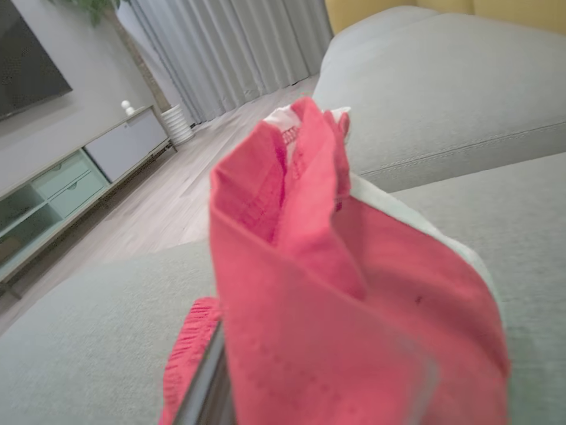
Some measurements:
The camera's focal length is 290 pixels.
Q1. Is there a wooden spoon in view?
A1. nope

Q2. Which has the larger depth value, the low cabinet located at (48, 194) or the spot at (148, 194)?
A2. the spot at (148, 194)

Q3. depth from camera for the spot at (125, 85)
Measure in metres.
A3. 2.90 m

